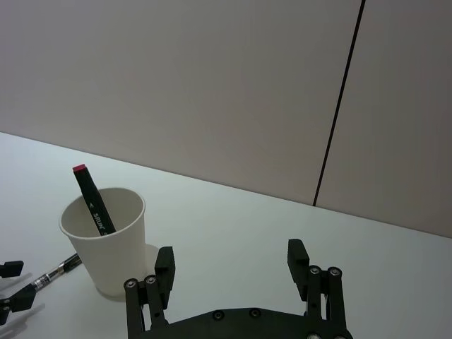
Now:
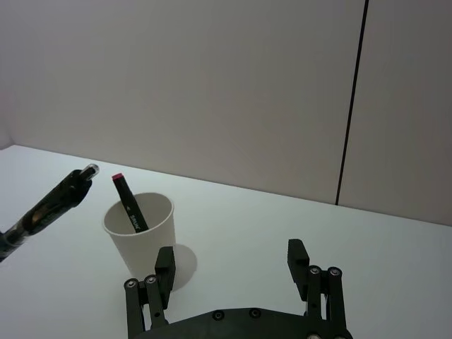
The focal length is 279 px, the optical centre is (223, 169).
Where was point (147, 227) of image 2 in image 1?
[113, 228]
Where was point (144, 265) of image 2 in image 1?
[110, 272]
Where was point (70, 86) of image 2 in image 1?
[25, 62]
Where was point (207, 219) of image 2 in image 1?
[180, 218]
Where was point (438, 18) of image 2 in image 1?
[434, 18]
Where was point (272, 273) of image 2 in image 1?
[250, 279]
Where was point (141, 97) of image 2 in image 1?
[110, 81]
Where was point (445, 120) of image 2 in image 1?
[430, 125]
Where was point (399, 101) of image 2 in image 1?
[387, 102]
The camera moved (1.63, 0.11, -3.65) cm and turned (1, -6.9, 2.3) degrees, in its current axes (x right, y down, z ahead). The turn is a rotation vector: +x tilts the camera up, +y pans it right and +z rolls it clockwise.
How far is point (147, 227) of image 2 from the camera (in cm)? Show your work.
Same point in image 1: (113, 228)
Lens distortion: small
Corrected for the turn = (113, 228) rotated by (-1, 6.9, -2.3) degrees = (152, 234)
Parallax in y = 234 - 227 = 7 px, too small to triangulate
Depth ≈ 37.9 cm
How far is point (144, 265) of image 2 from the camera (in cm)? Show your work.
Same point in image 1: (110, 272)
Lens distortion: small
Corrected for the turn = (110, 272) rotated by (-1, 6.9, -2.3) degrees = (151, 277)
Parallax in y = 277 - 265 = 12 px
Pixels from centre = 277 - 169 = 108 px
Depth = (focal length · move down - pixels from centre · move ahead) / parallax = (279 · 0.11 - 108 · (-3.65)) / 12 = (30.69 - (-394.2)) / 12 = 424.89 / 12 = 35.4 cm
